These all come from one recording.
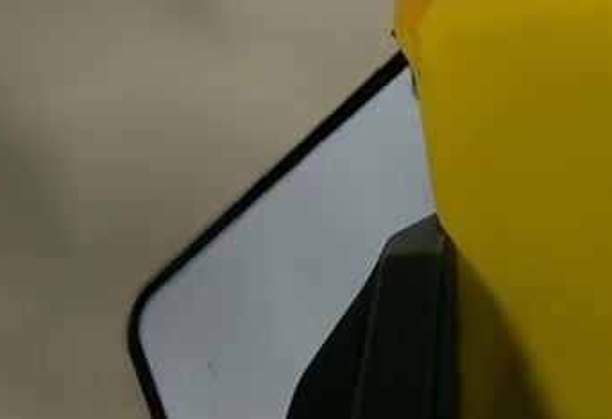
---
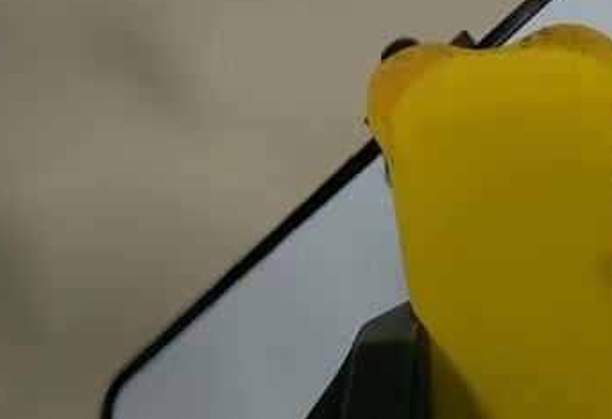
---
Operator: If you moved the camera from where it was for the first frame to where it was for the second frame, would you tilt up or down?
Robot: Up
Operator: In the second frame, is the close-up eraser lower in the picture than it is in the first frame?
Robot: Yes
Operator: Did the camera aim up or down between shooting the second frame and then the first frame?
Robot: Down
